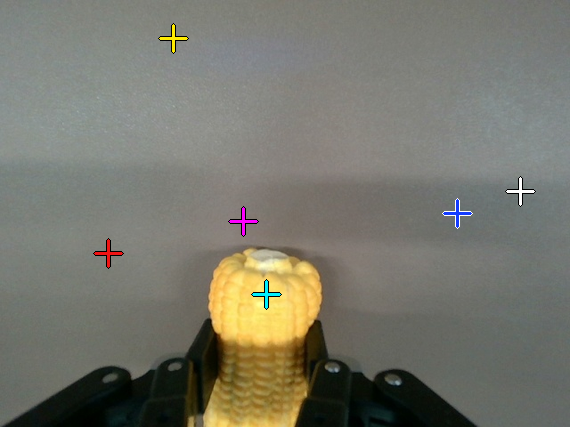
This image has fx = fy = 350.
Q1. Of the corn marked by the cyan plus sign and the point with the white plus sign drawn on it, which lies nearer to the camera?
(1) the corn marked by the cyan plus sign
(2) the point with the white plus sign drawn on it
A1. 1

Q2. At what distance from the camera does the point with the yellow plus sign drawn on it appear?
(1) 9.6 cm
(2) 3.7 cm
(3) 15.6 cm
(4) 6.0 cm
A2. 3

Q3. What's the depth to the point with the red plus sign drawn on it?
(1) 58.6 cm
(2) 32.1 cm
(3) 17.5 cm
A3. 3

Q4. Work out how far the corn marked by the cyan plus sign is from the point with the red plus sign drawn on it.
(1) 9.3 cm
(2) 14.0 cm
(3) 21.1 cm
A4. 1

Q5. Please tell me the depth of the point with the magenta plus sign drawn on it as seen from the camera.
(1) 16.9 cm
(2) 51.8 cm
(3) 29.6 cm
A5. 1

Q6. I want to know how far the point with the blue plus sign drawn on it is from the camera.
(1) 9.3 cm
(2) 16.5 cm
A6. 2

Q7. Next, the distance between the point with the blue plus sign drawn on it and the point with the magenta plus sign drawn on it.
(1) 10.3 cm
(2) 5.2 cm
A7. 1

